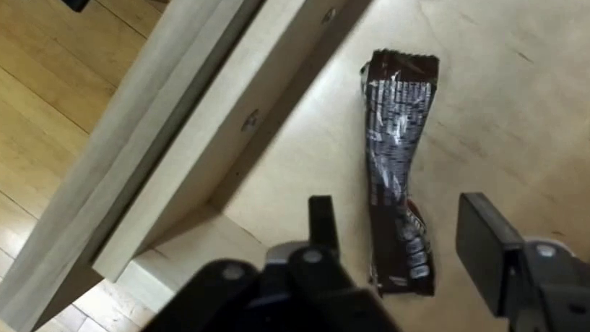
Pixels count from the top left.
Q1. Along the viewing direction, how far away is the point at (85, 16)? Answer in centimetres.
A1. 102.7

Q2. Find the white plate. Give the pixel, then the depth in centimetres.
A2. Can't see any white plate.

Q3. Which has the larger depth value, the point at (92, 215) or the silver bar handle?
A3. No silver bar handle in view.

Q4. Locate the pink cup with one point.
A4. No pink cup in view.

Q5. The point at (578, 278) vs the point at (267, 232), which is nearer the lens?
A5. point at (578, 278)

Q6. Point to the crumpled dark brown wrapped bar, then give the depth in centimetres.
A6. (401, 133), 26.2 cm

